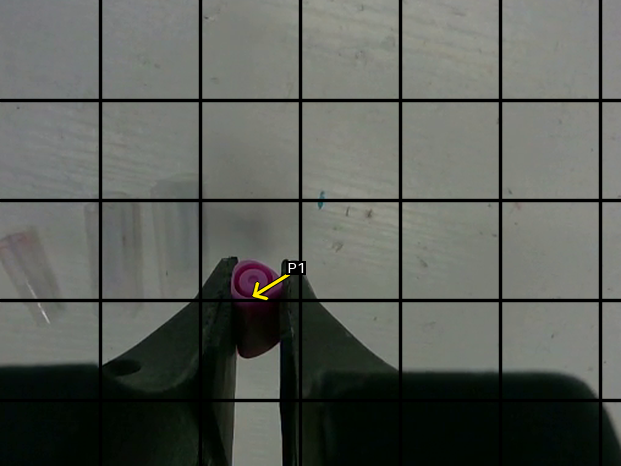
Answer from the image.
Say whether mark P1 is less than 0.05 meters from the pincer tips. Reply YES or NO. YES.
